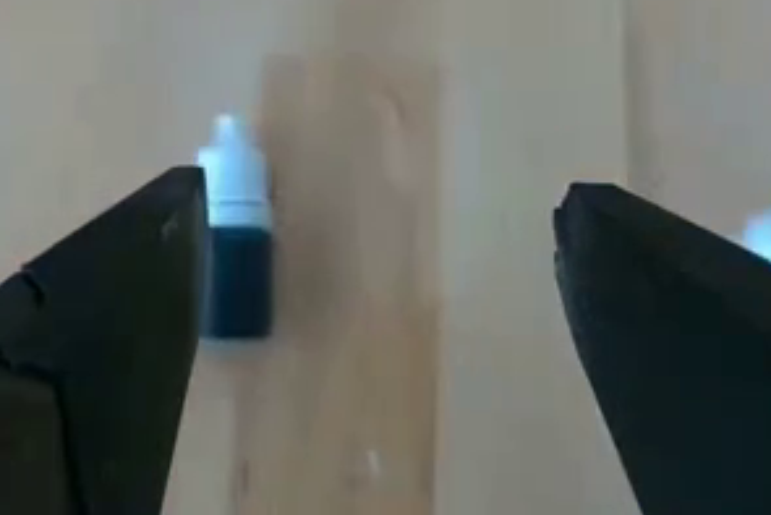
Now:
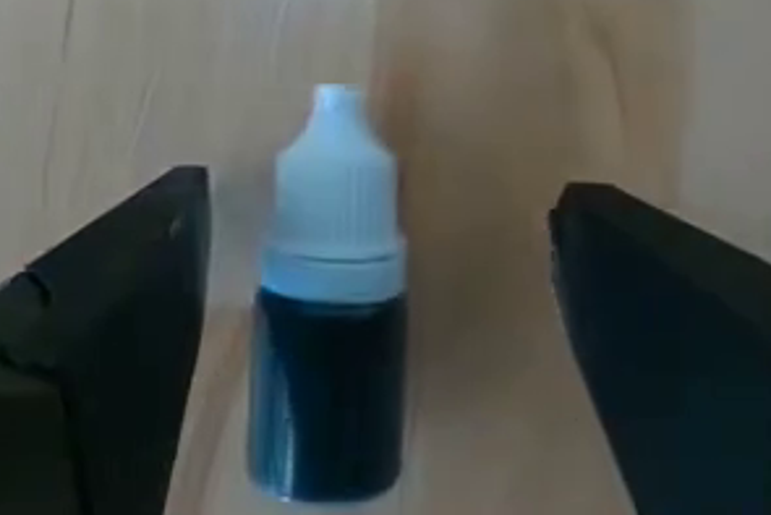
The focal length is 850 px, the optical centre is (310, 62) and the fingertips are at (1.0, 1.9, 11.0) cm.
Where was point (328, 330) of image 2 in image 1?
[237, 246]
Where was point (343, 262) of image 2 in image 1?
[233, 204]
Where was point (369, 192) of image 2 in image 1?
[251, 169]
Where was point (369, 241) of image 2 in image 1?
[248, 193]
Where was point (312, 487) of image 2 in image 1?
[217, 337]
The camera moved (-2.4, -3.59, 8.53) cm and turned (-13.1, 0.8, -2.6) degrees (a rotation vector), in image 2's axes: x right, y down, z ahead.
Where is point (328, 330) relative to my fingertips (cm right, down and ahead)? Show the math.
Same point in image 1: (237, 246)
Lens distortion: small
With the camera's turn undone = (237, 246) rotated by (13.1, -0.8, 2.6) degrees = (223, 45)
Parallax in y = 45 − 330 = -285 px
Pixels from centre = 45 − 62 = -17 px
Depth = (focal length × move down − pixels from centre × move ahead) ÷ parallax = (850 × (-3.59) − (-17) × 8.53) ÷ (-285) = (-3051.5 − (-145.01)) ÷ (-285) = -2906.49 ÷ (-285) = 10.2 cm
Right of the camera = (x − centre x) × depth ÷ focal length = (328 − 310) × 10.2 ÷ 850 = 0.2 cm
Down from the camera = (y − centre y) × depth ÷ focal length = (330 − 62) × 10.2 ÷ 850 = 3.2 cm
Offset = (right, down, depth) − fingertips = (0.2, 3.2, 10.2) − (1.0, 1.9, 11.0) = (-0.8, 1.3, -0.8) cm
Is that point where the fingertips would close? yes
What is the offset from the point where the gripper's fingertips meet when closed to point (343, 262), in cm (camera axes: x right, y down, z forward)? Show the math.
Same point in image 1: (233, 204)
Lens distortion: small
With the camera's turn undone = (233, 204) rotated by (13.1, -0.8, 2.6) degrees = (220, 5)
Parallax in y = 5 − 262 = -257 px
Pixels from centre = 5 − 62 = -57 px
Depth = (focal length × move down − pixels from centre × move ahead) ÷ parallax = (850 × (-3.59) − (-57) × 8.53) ÷ (-257) = (-3051.5 − (-486.21)) ÷ (-257) = -2565.29 ÷ (-257) = 10.0 cm
Right of the camera = (x − centre x) × depth ÷ focal length = (343 − 310) × 10.0 ÷ 850 = 0.4 cm
Down from the camera = (y − centre y) × depth ÷ focal length = (262 − 62) × 10.0 ÷ 850 = 2.4 cm
Offset = (right, down, depth) − fingertips = (0.4, 2.4, 10.0) − (1.0, 1.9, 11.0) = (-0.6, 0.5, -1.0) cm
Is that point where the fingertips would close? yes
